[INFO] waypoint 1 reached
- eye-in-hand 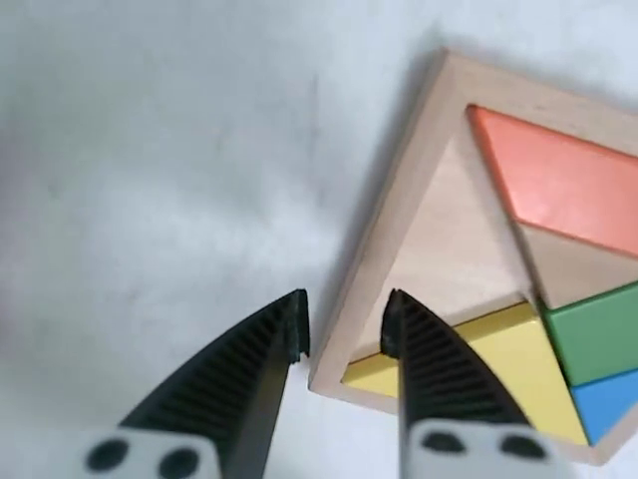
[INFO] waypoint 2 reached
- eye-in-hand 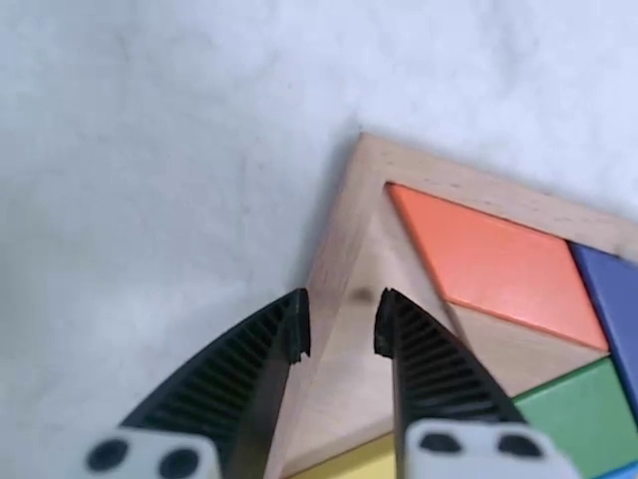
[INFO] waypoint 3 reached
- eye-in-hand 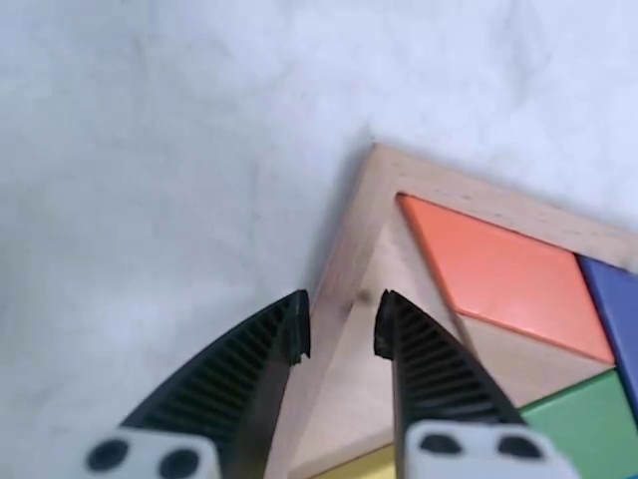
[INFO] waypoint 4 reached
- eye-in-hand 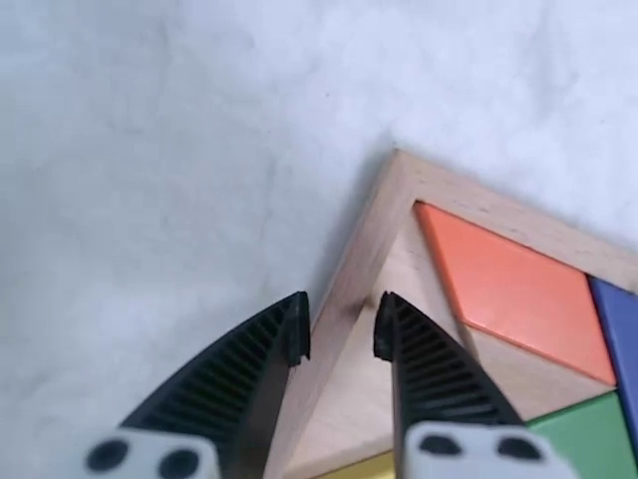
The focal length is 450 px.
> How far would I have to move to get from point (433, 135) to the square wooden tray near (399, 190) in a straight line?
1.9 centimetres
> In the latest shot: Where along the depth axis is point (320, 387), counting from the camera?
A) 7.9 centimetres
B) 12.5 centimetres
B)
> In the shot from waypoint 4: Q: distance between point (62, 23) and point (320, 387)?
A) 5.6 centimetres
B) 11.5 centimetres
B)
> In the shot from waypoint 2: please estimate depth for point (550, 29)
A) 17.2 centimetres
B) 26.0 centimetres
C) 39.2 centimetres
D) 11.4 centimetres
D)
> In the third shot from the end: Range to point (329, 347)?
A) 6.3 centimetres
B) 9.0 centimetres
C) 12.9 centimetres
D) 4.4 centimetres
C)
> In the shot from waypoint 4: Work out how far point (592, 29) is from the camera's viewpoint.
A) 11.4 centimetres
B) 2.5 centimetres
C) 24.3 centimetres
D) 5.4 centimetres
A)
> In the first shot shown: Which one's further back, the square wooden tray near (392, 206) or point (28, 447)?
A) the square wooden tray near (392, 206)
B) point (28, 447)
B)
